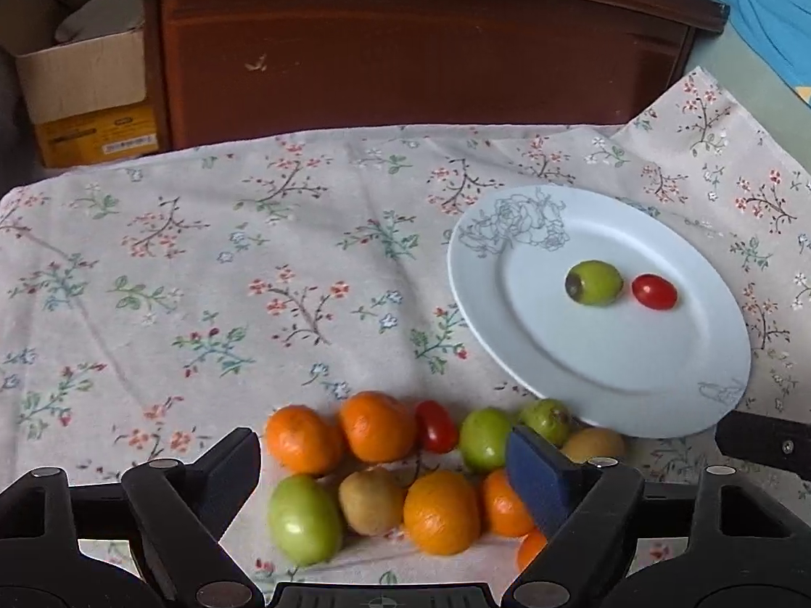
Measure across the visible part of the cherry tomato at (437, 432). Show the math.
Actual span: about 2.4 cm
Edges: (433, 401), (441, 454)
Span in pixels = sqrt((441 - 433)^2 + (454 - 401)^2) = 54 px
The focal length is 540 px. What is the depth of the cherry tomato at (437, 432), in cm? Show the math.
Depth = focal length * actual span / span in pixels = 540 * 2.4 / 54 = 24.0 cm
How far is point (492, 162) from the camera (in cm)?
40.5
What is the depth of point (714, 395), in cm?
26.4
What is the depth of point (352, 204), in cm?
35.3
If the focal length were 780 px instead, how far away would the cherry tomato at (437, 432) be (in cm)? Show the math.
Depth = focal length * actual span / span in pixels = 780 * 2.4 / 54 = 34.7 cm
